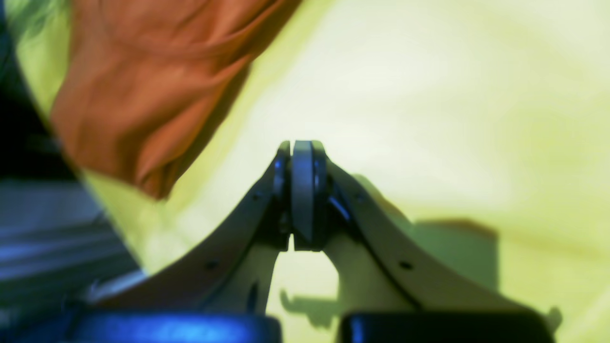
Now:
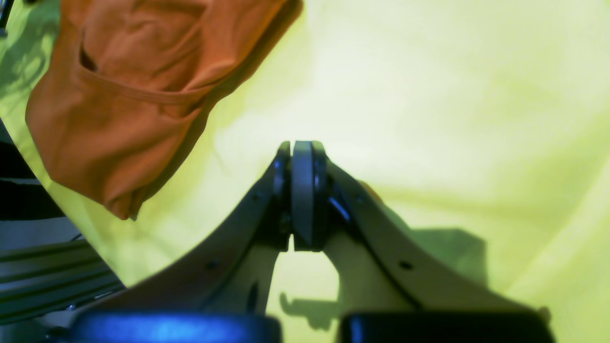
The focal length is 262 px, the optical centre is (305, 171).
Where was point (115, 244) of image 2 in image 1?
[144, 230]
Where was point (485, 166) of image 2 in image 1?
[576, 202]
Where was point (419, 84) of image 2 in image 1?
[504, 94]
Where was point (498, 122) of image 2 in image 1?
[600, 150]
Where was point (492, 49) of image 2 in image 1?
[603, 60]
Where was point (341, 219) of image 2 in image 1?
on the gripper
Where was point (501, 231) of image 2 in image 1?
[585, 280]
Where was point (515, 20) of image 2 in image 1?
out of view
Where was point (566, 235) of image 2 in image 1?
out of view
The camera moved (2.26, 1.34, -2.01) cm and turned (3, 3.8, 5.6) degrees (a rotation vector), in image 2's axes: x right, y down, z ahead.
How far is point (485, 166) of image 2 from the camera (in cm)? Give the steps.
Same point in image 1: (576, 202)
Lens distortion: small
Without the rotation = (576, 202) rotated by (-3, -3.8, -5.6) degrees = (546, 189)
Shift in x = 546 - 485 = 61 px
Pixels from centre = 546 - 305 = 241 px
Depth = (focal length * move right - pixels from centre * move ahead) / shift = (262 * 2.26 - 241 * (-2.01)) / 61 = (592.12 - (-484.41)) / 61 = 1076.53 / 61 = 17.6 cm
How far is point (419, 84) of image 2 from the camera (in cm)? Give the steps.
Same point in image 1: (504, 94)
Lens distortion: small
Without the rotation = (504, 94) rotated by (-3, -3.8, -5.6) degrees = (468, 95)
Shift in x = 468 - 419 = 49 px
Pixels from centre = 468 - 305 = 163 px
Depth = (focal length * move right - pixels from centre * move ahead) / shift = (262 * 2.26 - 163 * (-2.01)) / 49 = (592.12 - (-327.63)) / 49 = 919.75 / 49 = 18.8 cm
